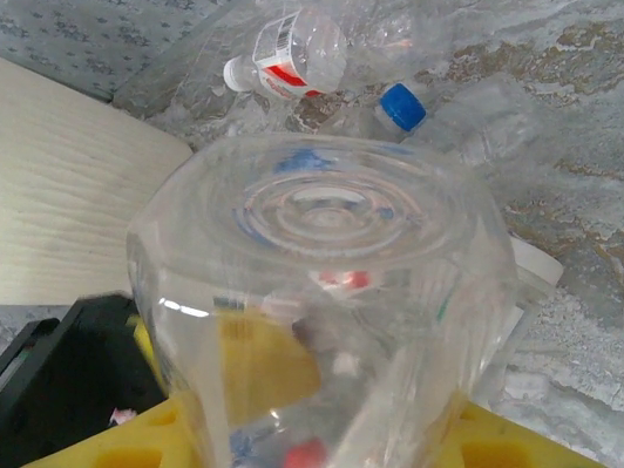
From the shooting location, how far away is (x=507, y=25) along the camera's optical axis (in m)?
0.310

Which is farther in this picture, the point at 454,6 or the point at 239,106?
the point at 239,106

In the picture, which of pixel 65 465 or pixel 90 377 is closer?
pixel 65 465

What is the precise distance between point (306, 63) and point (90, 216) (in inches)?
9.62

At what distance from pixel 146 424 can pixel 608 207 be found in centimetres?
26.2

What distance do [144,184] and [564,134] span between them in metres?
0.381

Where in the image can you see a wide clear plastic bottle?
[326, 318]

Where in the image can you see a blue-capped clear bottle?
(402, 107)

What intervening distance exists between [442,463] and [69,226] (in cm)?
42.8

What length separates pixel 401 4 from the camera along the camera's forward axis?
0.973ft

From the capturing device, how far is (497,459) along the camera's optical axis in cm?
6.8

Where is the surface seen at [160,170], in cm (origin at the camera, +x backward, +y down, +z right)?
(-49.5, -6.9, -16.5)

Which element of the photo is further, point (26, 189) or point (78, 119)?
point (78, 119)

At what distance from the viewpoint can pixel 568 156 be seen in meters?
0.269

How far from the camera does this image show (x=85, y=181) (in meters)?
0.423

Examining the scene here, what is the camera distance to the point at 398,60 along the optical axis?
36.8 cm

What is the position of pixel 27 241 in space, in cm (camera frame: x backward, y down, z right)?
(-39.3, 0.6, -24.9)

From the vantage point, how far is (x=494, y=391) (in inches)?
10.70

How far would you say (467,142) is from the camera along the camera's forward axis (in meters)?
0.253
